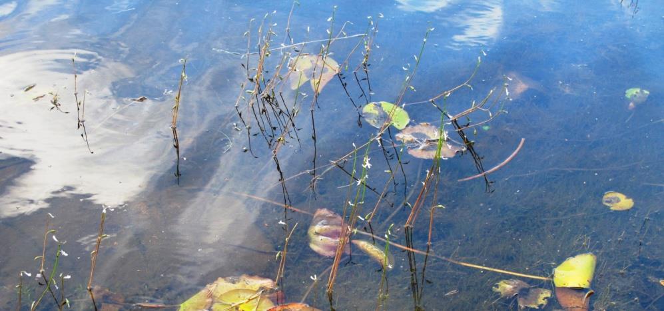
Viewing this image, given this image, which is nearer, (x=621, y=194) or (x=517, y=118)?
(x=621, y=194)

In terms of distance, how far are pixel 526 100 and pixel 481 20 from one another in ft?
2.48

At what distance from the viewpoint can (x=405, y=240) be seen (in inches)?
71.9

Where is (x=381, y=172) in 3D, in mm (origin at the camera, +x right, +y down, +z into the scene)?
(187, 66, 2094)

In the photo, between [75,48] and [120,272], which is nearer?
[120,272]

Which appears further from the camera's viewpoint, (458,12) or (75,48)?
(458,12)

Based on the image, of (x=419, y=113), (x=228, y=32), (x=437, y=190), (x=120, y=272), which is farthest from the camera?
(x=228, y=32)

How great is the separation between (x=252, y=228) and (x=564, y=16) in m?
2.26

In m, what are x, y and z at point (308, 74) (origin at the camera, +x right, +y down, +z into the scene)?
(-0.11, -0.38, 2.58)

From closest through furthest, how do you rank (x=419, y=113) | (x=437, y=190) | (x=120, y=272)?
(x=120, y=272) → (x=437, y=190) → (x=419, y=113)

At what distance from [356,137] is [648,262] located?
43.9 inches

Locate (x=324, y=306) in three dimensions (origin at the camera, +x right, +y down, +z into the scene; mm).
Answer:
(-22, 443, 1622)

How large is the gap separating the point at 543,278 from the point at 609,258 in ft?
0.84

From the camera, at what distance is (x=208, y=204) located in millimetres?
1918

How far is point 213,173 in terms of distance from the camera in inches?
80.3

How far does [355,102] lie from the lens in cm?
243

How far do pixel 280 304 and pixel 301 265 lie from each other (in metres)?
0.16

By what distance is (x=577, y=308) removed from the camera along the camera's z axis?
5.42ft

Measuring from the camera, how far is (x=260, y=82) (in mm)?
2480

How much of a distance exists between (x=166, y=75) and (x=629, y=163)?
1992 mm

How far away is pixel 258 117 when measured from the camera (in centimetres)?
233

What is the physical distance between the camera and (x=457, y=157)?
7.14 ft

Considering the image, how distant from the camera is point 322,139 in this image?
2.23 metres
